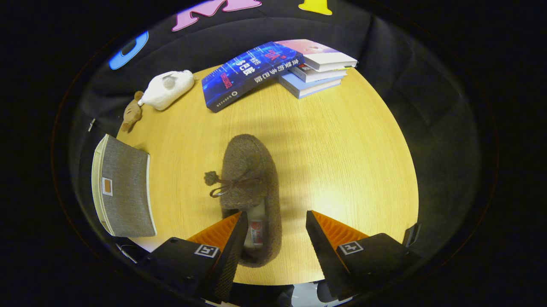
So how far is the round pale wooden table located at (342, 149) from the shoe located at (250, 170) (centimetres)? Roughly is fine.
18
Where along the depth axis is the brown woolly slipper located at (252, 187), counting from the camera (centimetres)? Roughly is fine.
17
Which object, point (226, 107) or the shoe located at (250, 170), has more distance to the camera?
point (226, 107)
Which one's further back, the blue book located at (250, 72) or point (335, 93)?
point (335, 93)
Which is the more distant of point (335, 249) and the round pale wooden table located at (342, 149)?
round pale wooden table located at (342, 149)
nearer the camera? point (335, 99) or point (360, 138)
point (360, 138)
What's the distance from my viewpoint to point (278, 139) (centimetres)? Roughly is fine.
27
